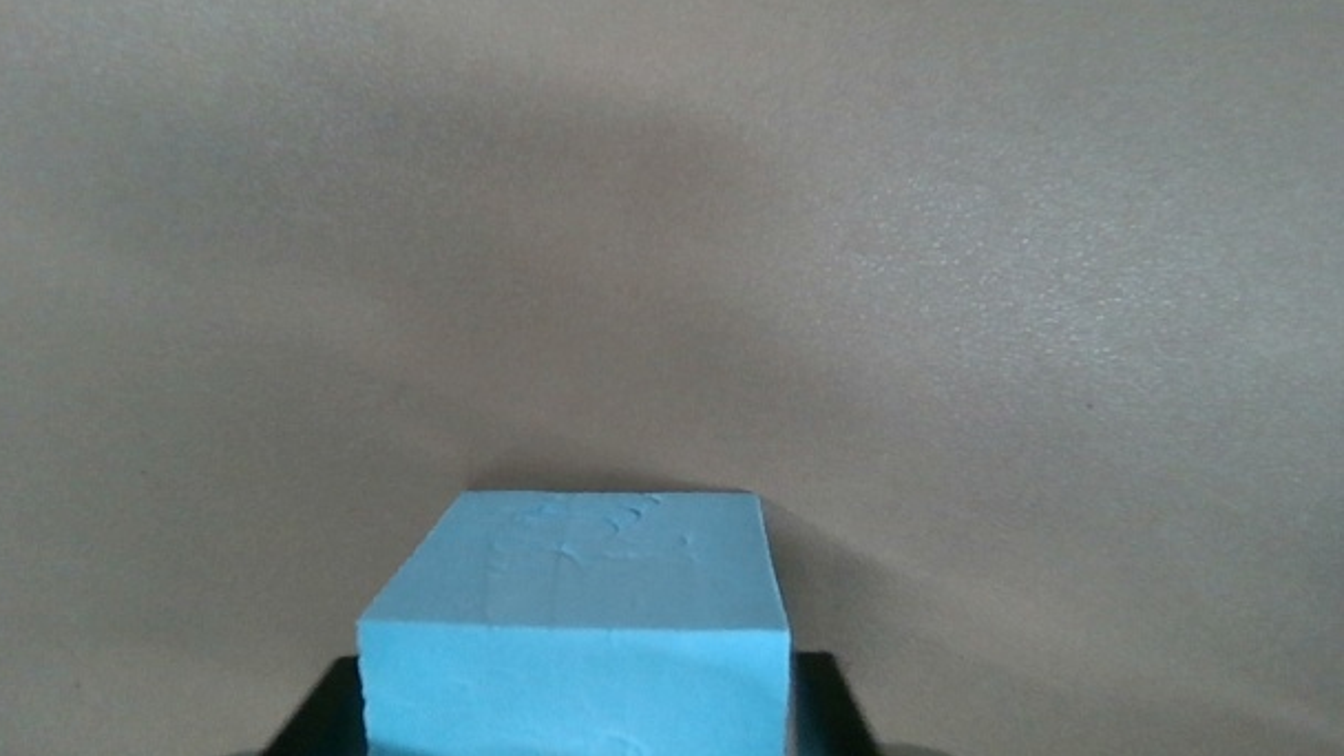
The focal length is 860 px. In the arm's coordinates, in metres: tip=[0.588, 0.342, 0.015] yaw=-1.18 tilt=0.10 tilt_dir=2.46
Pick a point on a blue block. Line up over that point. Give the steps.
Blue block: at (573, 721)
Going straight down, the gripper lands at: (585, 681)
Gap right in the image ≈ 0.006 m
Gap up in the image ≈ 0.019 m (measured in the arm's xy plane; from this camera angle, the point appears below the landing spot)
Image right, in the arm's axes = (cos(yaw), sin(yaw)) = (cos(-1.18), sin(-1.18)) = (0.381, -0.925)
Image up, in the arm's axes = (-sin(yaw), cos(yaw)) = (0.925, 0.381)
Move = gap right × image right + gap up × image up = 0.006 × (0.381, -0.925) + 0.019 × (0.925, 0.381) = (0.020, 0.002) m
Target = tip + move = (0.588, 0.342) + (0.020, 0.002) = (0.608, 0.344) m
Length of the move = √(0.020² + 0.002²) = 0.02010 m
Already lined up (within 0.02 m)? 0.02010 ≥ 0.02, so no
